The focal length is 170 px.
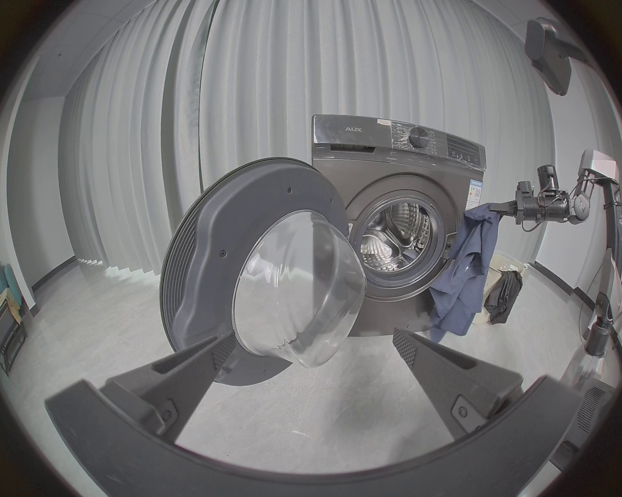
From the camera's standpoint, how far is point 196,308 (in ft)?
0.527

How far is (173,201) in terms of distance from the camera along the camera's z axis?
2.827 feet

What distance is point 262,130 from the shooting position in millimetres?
825

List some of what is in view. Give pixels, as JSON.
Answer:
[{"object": "dark baseboard", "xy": [54, 272]}]

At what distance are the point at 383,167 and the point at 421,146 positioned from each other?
0.126 metres

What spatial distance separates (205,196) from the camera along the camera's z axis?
16.8cm

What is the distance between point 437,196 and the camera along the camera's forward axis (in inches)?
17.48

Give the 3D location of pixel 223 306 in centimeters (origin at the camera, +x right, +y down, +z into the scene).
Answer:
(-11.0, 7.4, 19.0)

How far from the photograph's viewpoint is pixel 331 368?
0.578m

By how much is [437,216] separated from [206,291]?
0.624 metres

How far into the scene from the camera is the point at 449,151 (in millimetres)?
369

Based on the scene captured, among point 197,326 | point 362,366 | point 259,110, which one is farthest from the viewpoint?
point 259,110

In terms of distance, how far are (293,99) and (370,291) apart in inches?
41.36

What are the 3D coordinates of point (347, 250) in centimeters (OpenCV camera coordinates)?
(7.3, 0.7, 33.4)

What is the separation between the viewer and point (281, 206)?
0.234 metres

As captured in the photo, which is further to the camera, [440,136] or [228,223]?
[440,136]

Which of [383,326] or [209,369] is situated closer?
[209,369]

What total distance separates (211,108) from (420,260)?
1.358 meters
